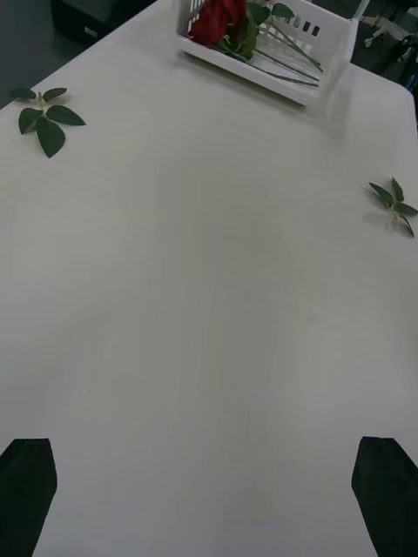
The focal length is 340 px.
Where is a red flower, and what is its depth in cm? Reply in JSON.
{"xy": [212, 22], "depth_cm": 69.5}
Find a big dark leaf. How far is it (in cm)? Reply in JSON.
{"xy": [63, 115], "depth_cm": 52.8}
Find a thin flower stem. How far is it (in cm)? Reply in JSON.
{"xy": [261, 53], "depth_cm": 80.5}
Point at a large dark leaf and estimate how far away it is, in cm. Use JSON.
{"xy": [51, 137], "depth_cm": 49.7}
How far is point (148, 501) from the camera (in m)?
0.297
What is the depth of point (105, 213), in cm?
45.3
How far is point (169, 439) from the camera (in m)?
0.327
